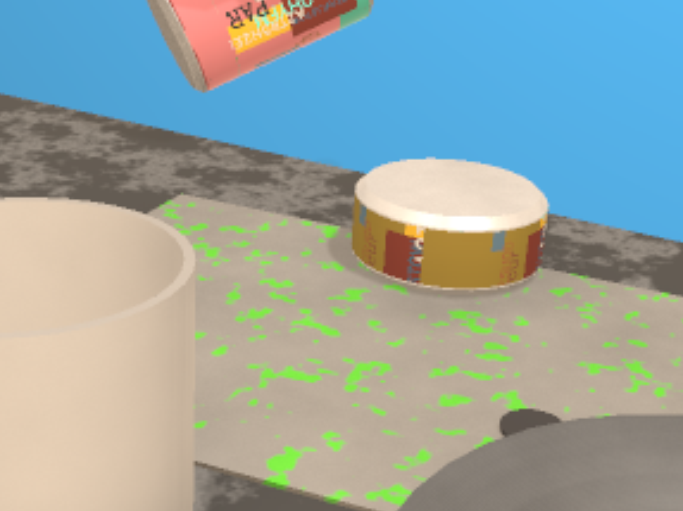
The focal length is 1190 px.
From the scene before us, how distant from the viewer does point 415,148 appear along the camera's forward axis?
3.046 feet

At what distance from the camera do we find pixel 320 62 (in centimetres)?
94.3

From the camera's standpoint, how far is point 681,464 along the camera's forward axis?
13.86 inches

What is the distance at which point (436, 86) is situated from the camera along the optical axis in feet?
2.96

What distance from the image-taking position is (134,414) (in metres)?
0.30

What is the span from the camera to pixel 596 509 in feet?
1.11

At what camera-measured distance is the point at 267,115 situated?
0.98 m

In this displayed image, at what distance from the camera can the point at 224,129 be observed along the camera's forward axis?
100.5cm

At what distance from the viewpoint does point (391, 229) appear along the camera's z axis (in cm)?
49.2
